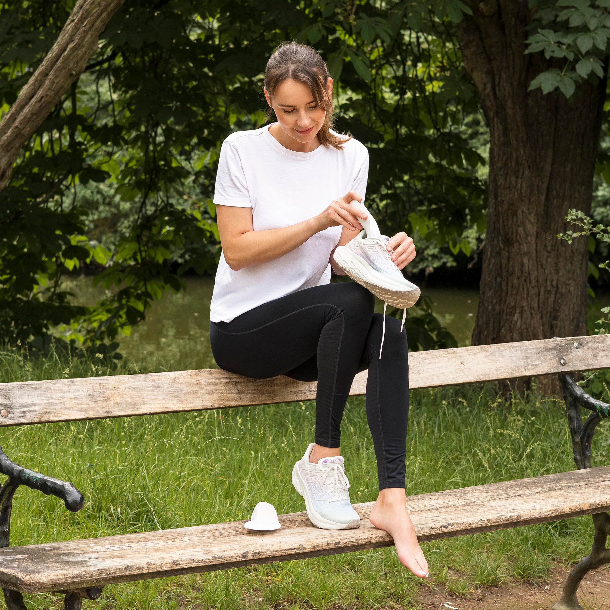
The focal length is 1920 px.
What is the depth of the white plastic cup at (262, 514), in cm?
391.1
